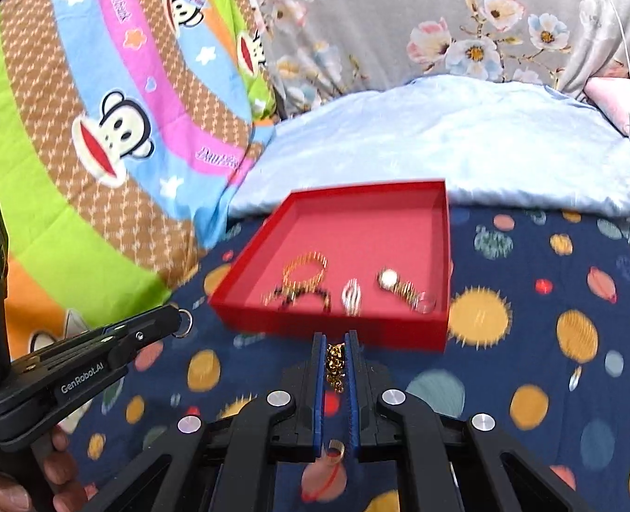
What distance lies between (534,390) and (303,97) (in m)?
1.263

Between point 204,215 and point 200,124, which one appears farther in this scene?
point 200,124

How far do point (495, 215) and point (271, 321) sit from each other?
32.6 centimetres

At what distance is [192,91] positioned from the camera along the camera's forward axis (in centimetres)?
65.9

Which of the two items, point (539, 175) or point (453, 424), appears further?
point (539, 175)

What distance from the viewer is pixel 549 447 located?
12.1cm

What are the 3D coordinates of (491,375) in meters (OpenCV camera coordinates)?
(0.142, 0.096, 0.188)

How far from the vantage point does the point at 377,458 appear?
60 mm

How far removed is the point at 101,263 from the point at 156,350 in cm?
17.7

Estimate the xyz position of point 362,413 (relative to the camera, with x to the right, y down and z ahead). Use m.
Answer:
(0.012, 0.043, 0.070)

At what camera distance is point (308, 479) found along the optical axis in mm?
171

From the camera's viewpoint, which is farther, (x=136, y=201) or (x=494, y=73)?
(x=494, y=73)

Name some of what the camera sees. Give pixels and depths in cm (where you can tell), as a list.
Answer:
- gold bangle (305, 268)
- ring (352, 297)
- red tray (330, 328)
- cartoon monkey blanket (101, 121)
- small gold watch (398, 284): 29.5 cm

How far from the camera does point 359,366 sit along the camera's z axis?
0.299 feet

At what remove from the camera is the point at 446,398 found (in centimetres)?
18.8

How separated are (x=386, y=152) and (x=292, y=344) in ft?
1.350

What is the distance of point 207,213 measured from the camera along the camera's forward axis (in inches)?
20.11

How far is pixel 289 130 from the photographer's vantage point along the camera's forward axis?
2.896 ft
